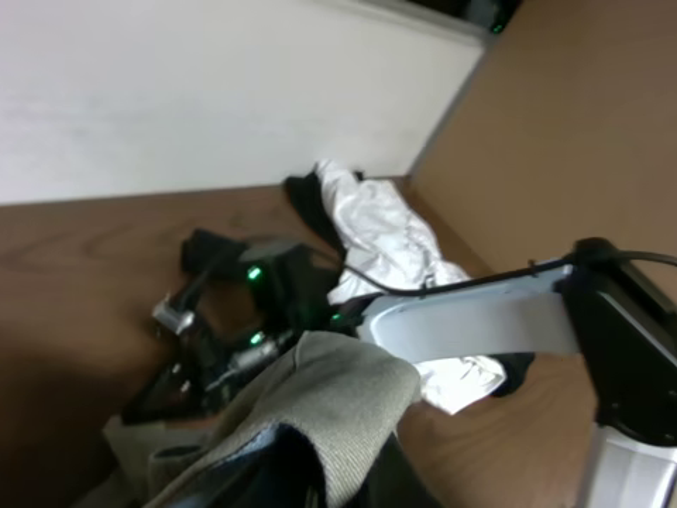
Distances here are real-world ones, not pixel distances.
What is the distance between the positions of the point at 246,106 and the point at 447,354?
54.1cm

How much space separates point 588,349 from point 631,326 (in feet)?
0.10

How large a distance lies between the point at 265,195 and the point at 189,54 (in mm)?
322

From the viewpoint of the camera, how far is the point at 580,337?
0.970ft

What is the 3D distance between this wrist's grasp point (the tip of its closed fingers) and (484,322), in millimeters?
279

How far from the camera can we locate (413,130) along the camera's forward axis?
1083 mm

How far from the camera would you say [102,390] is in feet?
1.65

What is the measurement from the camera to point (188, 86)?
654 mm

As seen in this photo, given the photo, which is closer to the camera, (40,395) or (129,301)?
(40,395)

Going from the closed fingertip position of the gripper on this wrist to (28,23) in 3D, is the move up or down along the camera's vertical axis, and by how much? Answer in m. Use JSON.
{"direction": "up", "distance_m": 0.281}

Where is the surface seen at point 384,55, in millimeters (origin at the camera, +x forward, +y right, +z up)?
(840, 84, 364)

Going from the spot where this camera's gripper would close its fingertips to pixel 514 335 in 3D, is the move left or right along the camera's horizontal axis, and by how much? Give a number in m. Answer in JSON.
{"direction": "right", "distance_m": 0.130}

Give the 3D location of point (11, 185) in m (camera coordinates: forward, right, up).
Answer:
(0.607, -0.436, 0.092)

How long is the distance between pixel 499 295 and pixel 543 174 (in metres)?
0.69

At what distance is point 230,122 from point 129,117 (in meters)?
0.16

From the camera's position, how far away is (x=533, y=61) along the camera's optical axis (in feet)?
3.06

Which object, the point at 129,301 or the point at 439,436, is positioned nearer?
the point at 129,301

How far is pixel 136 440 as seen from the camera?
0.42 metres

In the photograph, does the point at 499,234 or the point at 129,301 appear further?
the point at 499,234

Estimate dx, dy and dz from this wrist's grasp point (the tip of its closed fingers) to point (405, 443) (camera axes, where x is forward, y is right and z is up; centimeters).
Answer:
(53.0, 9.3, -22.6)

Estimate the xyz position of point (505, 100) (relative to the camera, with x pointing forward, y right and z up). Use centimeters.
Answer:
(98.5, 36.1, 33.1)

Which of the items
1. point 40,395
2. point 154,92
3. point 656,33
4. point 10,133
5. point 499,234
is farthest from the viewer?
point 499,234

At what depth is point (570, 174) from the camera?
894 millimetres

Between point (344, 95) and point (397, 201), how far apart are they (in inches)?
11.75

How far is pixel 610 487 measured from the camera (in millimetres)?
339

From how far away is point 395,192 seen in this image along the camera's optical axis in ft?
3.58

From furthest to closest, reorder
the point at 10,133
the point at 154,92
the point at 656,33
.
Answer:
the point at 656,33
the point at 154,92
the point at 10,133
